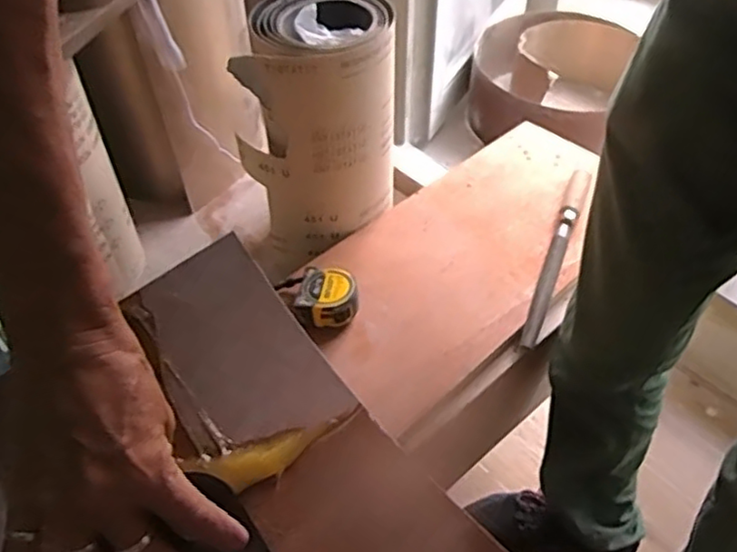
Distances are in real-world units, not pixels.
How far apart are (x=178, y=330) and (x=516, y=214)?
0.543 metres

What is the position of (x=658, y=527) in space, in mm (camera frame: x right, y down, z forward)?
(471, 409, 1048)

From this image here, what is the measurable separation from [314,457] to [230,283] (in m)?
0.135

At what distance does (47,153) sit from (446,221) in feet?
1.993

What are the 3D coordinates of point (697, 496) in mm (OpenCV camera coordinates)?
(534, 357, 1048)

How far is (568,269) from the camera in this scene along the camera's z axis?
76.8cm

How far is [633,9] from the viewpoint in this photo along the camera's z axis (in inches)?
93.36

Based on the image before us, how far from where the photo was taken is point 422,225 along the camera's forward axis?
2.747 feet

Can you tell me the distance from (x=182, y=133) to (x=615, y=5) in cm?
204.4

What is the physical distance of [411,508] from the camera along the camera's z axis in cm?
41.8

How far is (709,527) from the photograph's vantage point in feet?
2.087

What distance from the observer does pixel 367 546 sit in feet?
1.314

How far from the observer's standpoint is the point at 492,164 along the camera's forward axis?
937 mm

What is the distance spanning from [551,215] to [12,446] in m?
0.695

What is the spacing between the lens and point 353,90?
692mm

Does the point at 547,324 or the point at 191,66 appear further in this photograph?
the point at 191,66

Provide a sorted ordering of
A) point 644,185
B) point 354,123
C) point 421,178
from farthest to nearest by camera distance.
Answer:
point 421,178
point 354,123
point 644,185

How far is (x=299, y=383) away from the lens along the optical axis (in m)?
0.460

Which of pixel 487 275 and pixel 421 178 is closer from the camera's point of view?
pixel 487 275

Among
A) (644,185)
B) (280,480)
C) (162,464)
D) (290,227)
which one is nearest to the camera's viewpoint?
(162,464)

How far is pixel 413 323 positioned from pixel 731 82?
396 mm

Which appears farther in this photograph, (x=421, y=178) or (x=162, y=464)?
(x=421, y=178)

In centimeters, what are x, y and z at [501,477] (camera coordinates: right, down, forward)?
(22.1, 33.3, 107.1)
